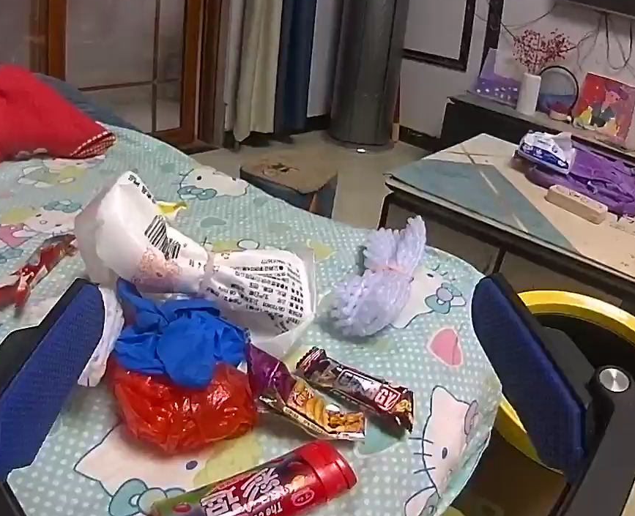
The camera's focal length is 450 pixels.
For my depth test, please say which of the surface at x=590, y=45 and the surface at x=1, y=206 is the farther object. It would be the surface at x=590, y=45.
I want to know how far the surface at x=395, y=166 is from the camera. Depth: 2.40 m.
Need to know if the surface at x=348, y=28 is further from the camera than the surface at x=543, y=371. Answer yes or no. Yes.
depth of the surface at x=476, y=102 Somewhere near 1.97 m.
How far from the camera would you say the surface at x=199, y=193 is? Its depth is about 0.51 m.
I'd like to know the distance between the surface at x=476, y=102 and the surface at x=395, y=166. I get 0.59 m.
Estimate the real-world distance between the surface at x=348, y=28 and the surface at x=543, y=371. Around 2.58 m.
